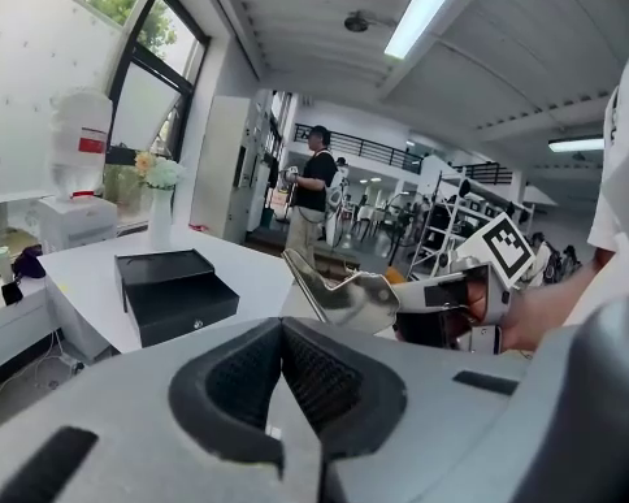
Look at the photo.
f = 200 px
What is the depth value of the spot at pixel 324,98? Around 102 in.
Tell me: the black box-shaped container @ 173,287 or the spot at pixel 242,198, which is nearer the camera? The black box-shaped container @ 173,287 is closer.
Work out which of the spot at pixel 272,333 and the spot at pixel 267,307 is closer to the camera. The spot at pixel 272,333 is closest.
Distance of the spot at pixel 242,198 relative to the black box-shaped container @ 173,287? Best guess: 76 in.
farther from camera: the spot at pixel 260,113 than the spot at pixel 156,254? Yep.
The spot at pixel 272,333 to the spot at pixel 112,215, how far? 41 in or so.
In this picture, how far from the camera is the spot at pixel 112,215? I'd say 24 in.
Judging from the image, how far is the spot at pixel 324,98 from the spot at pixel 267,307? Roughly 130 in.
